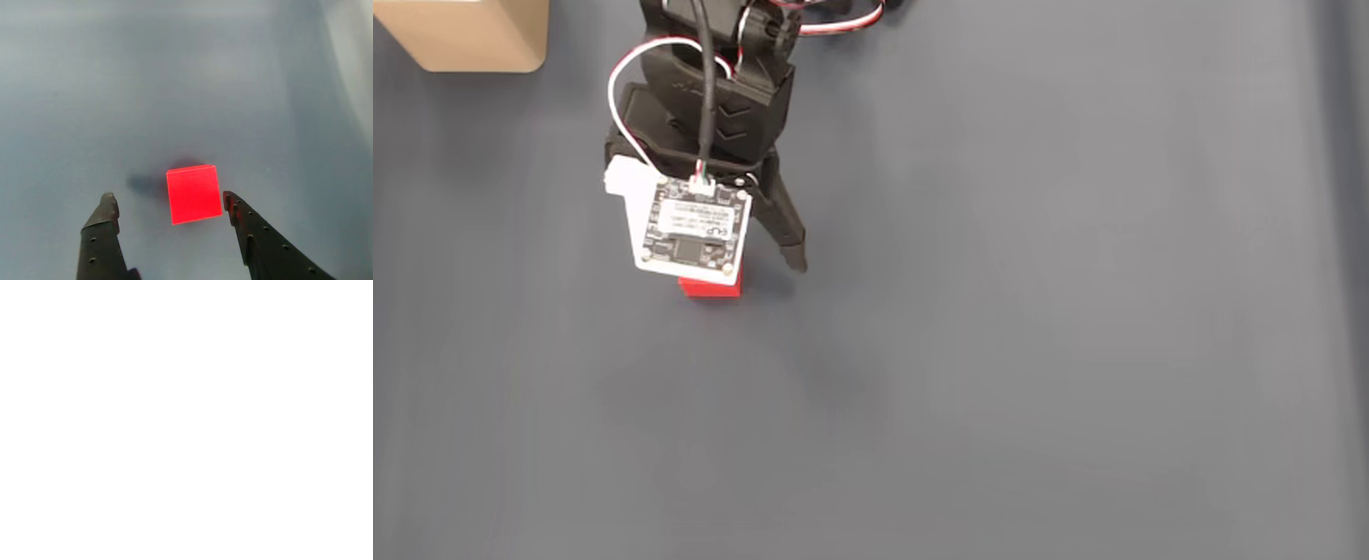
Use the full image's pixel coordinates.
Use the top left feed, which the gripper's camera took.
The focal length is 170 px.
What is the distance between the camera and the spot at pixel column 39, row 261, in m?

0.137 m.

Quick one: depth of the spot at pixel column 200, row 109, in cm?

16.6 cm.

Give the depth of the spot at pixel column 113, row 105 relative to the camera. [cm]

15.6 cm.

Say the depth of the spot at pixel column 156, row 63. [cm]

16.4 cm.

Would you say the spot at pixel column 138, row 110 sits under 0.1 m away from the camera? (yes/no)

No.

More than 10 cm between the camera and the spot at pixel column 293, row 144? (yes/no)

Yes.

